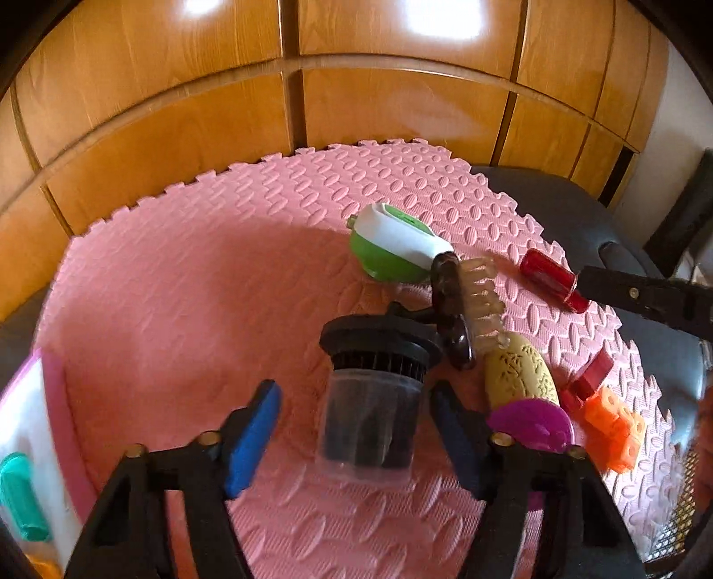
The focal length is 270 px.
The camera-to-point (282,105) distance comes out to 260 mm.
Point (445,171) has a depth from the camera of 296 mm.
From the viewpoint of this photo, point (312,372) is 149 mm away.
